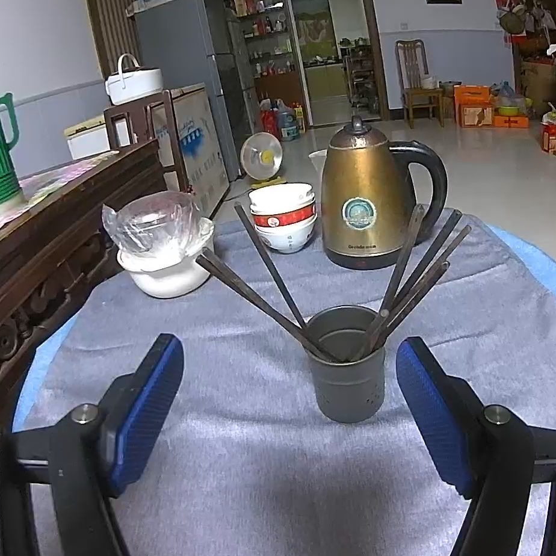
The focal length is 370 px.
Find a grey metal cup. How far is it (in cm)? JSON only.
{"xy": [347, 388], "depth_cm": 32.2}
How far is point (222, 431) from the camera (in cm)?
36.4
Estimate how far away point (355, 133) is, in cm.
54.4
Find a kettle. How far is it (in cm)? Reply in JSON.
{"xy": [367, 198], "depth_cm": 54.6}
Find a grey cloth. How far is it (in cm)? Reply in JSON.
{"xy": [257, 496], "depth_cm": 29.0}
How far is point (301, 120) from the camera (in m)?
4.496
